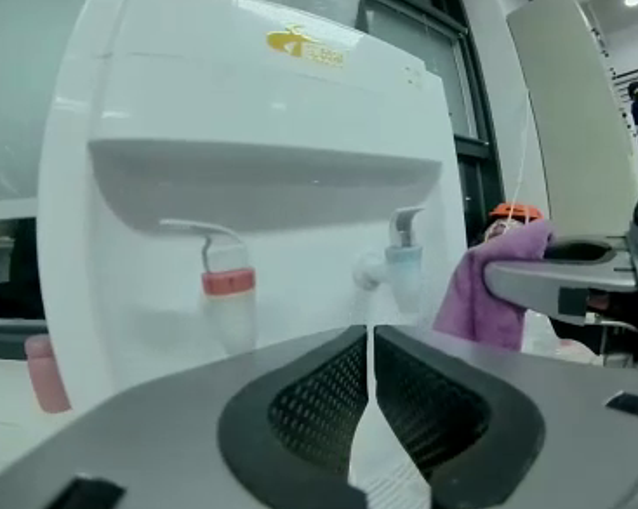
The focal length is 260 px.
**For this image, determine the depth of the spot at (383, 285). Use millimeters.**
218 millimeters.

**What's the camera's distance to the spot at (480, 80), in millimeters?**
1119 millimeters.

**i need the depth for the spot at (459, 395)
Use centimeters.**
6.3 centimeters.

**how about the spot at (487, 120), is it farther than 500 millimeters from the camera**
Yes.

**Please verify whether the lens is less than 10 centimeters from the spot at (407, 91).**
No.

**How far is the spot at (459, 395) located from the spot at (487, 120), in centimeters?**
160.3 centimeters.

